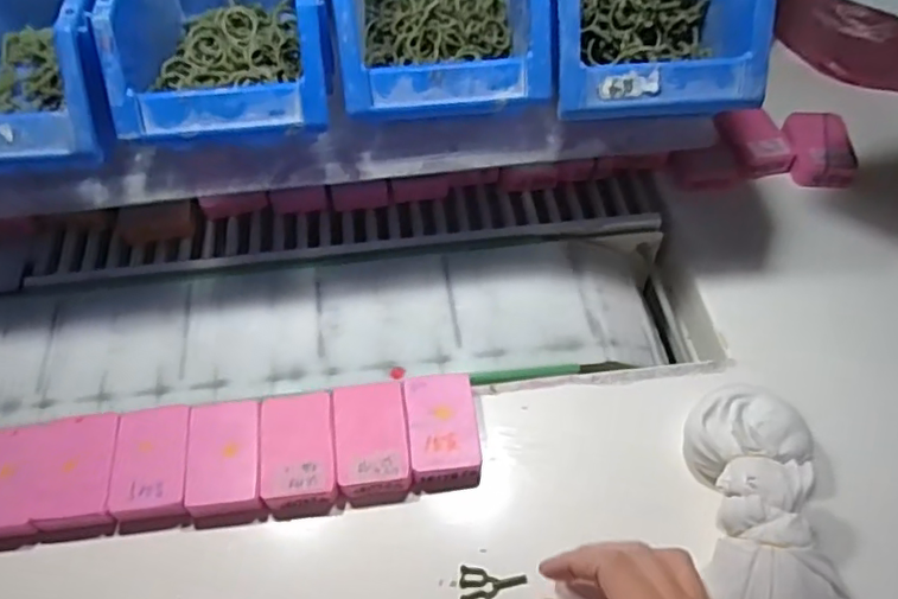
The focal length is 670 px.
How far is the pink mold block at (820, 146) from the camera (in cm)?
57.4
